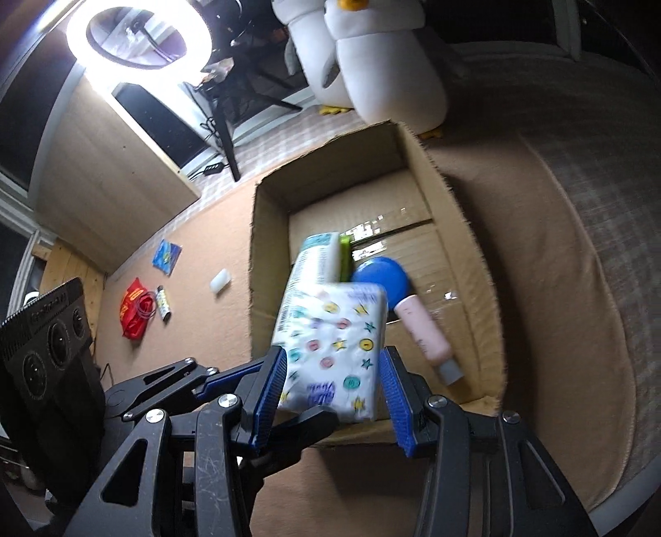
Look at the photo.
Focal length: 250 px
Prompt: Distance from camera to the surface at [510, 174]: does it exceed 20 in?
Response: No.

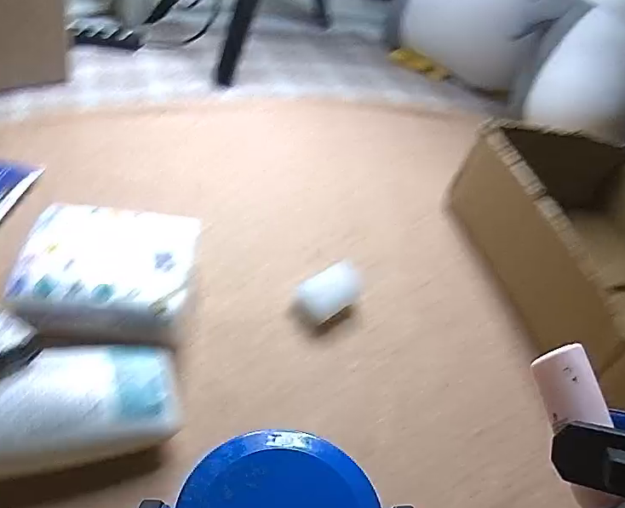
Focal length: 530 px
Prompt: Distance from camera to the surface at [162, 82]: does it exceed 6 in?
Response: Yes.

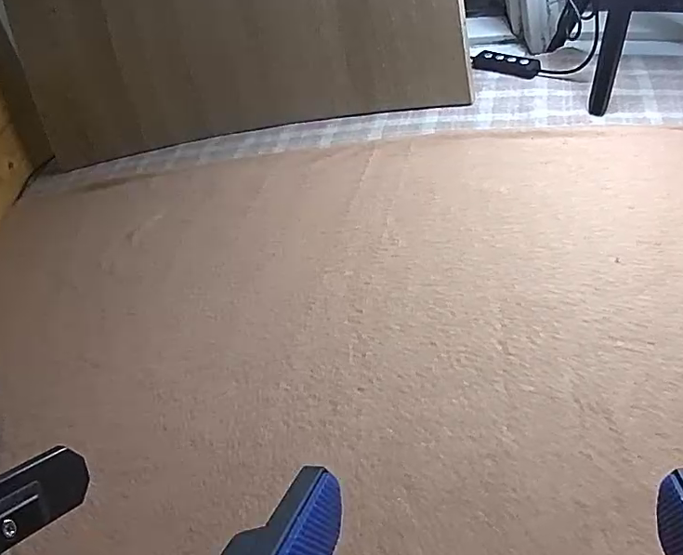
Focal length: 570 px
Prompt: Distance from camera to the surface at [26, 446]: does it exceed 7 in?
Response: Yes.

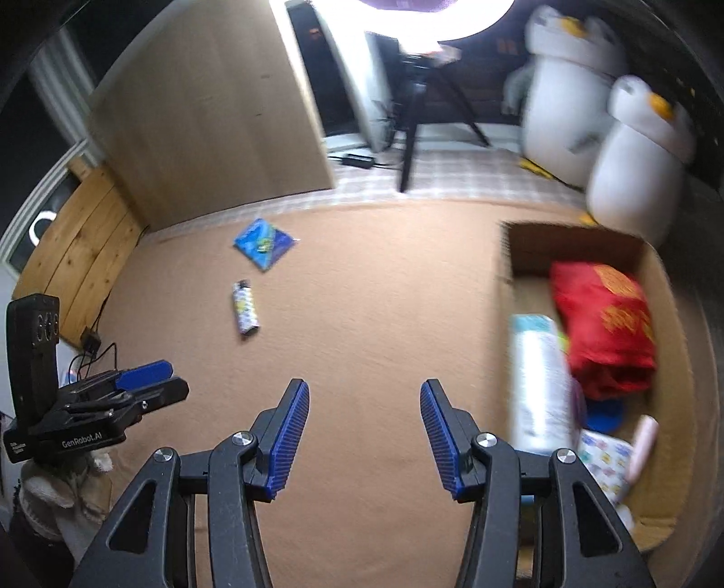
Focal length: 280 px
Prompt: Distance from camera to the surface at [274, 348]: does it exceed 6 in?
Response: Yes.

